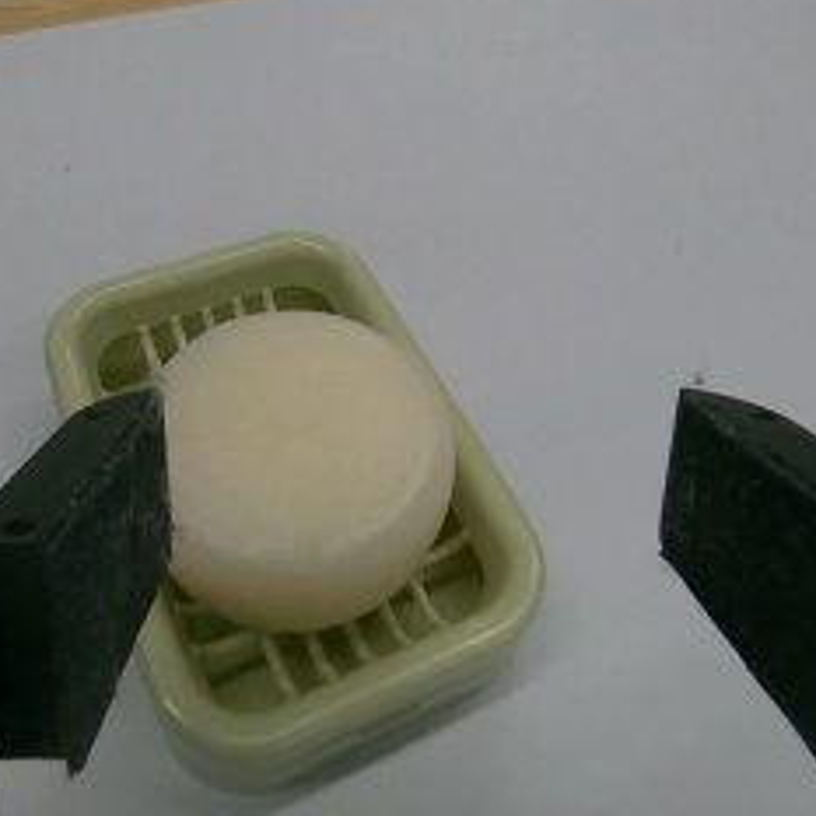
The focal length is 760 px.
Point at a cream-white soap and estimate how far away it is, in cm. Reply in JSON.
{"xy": [306, 464], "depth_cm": 14.9}
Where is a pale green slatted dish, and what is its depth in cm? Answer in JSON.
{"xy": [506, 569], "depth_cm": 16.0}
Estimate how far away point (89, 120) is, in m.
0.279
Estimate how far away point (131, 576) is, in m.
0.086
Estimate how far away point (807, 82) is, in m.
0.325
